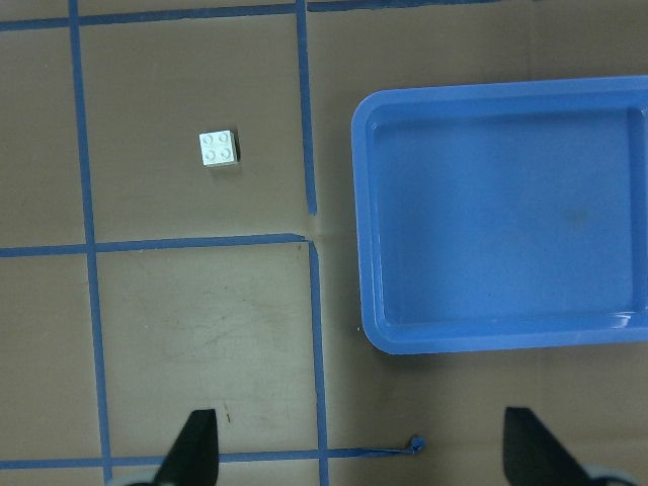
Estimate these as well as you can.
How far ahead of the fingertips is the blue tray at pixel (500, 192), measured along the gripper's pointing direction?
~0.348 m

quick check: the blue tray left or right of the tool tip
right

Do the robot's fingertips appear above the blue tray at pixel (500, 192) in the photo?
no

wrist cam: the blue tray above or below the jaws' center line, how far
up 0.074 m

